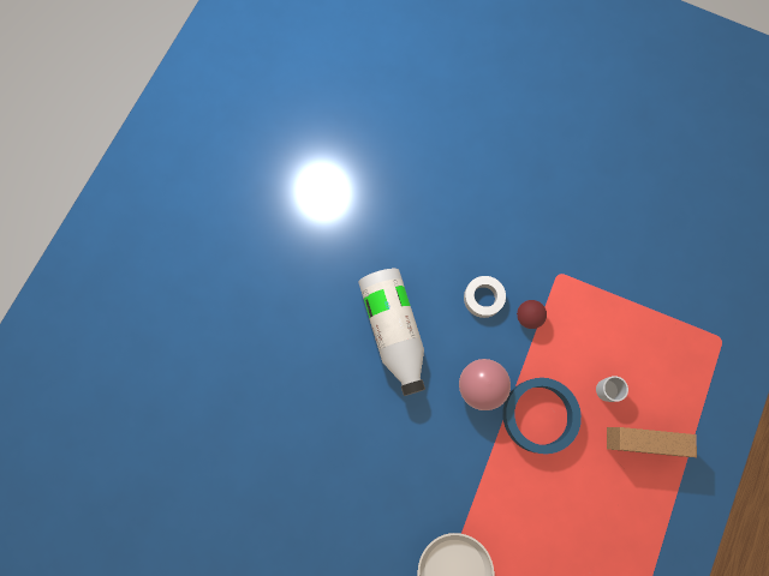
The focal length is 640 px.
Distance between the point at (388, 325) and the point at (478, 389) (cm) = 14
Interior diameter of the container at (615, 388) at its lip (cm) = 3
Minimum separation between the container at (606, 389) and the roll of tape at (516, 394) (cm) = 3
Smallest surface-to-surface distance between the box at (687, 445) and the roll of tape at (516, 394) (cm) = 4
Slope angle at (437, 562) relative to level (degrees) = 0
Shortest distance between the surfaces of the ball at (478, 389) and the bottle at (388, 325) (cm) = 4
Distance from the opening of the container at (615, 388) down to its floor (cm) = 3
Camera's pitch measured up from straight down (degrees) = 13
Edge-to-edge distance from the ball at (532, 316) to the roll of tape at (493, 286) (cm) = 2
